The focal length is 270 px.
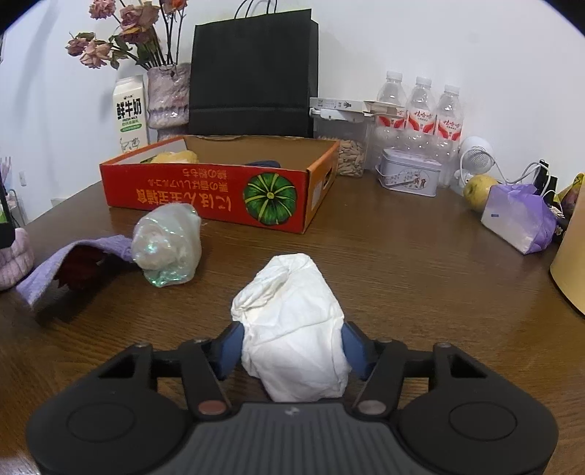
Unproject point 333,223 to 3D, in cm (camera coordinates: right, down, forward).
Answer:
(4.7, -4.7, 31.4)

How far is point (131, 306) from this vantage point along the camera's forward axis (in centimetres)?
18.7

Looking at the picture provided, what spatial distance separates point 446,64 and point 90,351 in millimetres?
709

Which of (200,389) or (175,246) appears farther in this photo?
(175,246)

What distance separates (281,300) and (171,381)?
0.079 meters

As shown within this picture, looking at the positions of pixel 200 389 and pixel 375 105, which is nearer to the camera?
pixel 200 389

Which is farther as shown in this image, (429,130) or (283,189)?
(429,130)

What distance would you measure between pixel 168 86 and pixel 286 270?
0.532 metres

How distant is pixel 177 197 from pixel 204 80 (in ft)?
1.025

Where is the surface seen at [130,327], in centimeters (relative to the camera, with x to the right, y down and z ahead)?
(-11.9, 4.7, 16.9)

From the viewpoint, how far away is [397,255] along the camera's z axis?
263mm

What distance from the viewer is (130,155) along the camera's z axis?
37.2cm

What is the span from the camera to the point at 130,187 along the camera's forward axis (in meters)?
0.317

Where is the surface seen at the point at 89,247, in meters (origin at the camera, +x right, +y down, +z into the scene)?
(-0.170, -0.013, 0.180)

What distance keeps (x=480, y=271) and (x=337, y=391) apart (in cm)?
23.0

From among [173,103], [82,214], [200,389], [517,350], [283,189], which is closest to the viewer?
[200,389]

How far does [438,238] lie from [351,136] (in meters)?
0.257

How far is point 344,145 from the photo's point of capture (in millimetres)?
454

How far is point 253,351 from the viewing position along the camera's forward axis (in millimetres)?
118

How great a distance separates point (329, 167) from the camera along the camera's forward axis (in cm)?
35.6

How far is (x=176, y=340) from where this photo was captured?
0.166 m

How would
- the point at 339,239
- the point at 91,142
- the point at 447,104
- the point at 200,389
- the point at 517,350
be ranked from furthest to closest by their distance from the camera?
1. the point at 91,142
2. the point at 447,104
3. the point at 339,239
4. the point at 517,350
5. the point at 200,389

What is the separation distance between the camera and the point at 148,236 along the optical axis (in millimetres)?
180
